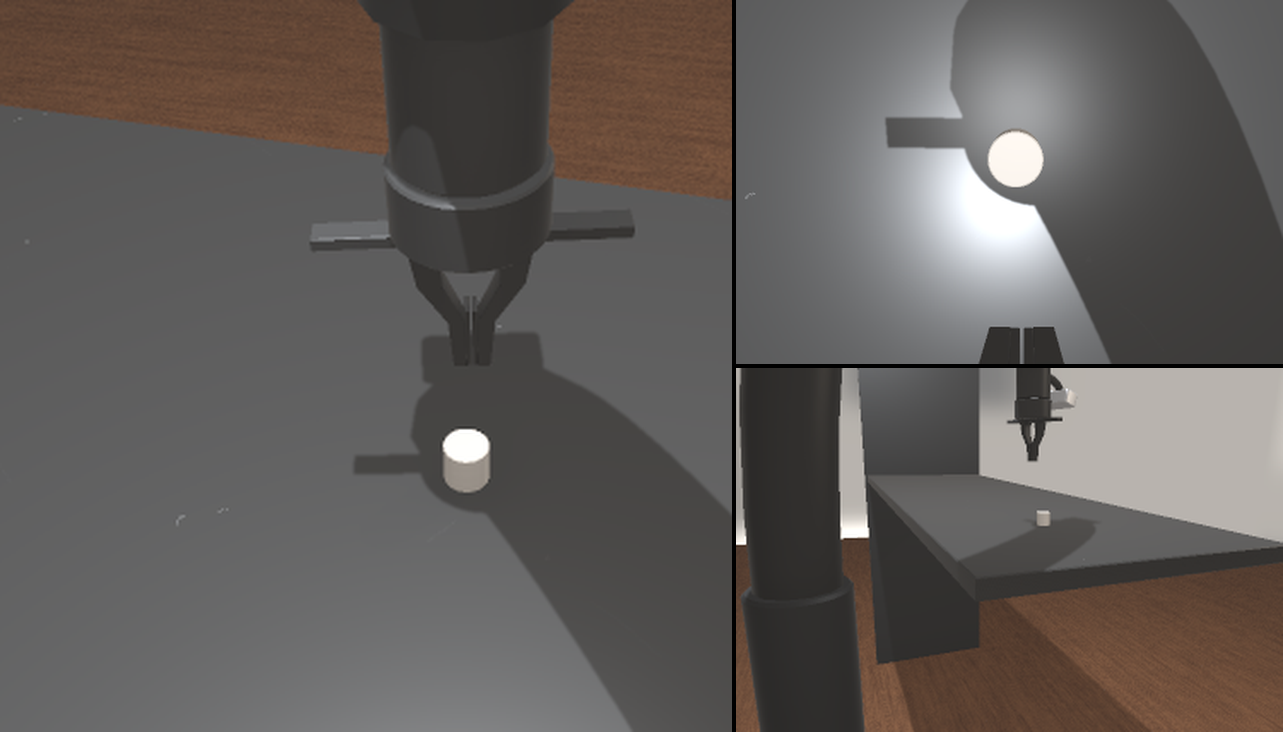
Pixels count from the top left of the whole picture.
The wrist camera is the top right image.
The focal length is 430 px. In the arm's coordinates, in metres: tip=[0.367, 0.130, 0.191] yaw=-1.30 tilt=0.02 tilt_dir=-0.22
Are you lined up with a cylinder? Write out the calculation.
Cylinder: at (1016, 157)
Where the gripper would land: (1019, 220)
Error right in the image ≈ -0.002 m
Error up in the image ≈ 0.035 m
Image right, in the arm's axes = (cos(yaw), sin(yaw)) = (cos(-1.30), sin(-1.30)) = (0.267, -0.964)
Image up, in the arm's axes = (-sin(yaw), cos(yaw)) = (0.964, 0.267)
Move = error right · image right + error up · image up = -0.002 · (0.267, -0.964) + 0.035 · (0.964, 0.267) = (0.033, 0.011) m
Target = tip + move = (0.367, 0.130) + (0.033, 0.011) = (0.400, 0.141) m
Length of the move = √(0.033² + 0.011²) = 0.035 m
Lined up (within 0.02 m)? 0.035 ≥ 0.02, so no
